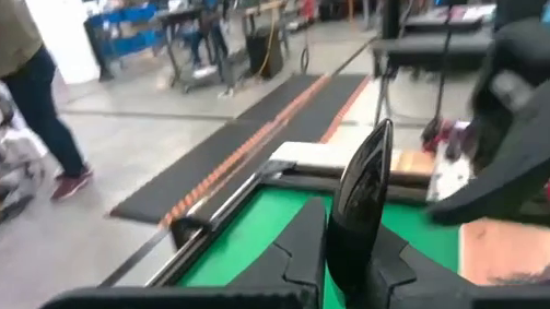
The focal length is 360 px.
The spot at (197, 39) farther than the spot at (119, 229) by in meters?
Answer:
2.62m.
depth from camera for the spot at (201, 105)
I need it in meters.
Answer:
3.92m.
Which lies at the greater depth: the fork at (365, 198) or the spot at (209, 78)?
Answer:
The spot at (209, 78).
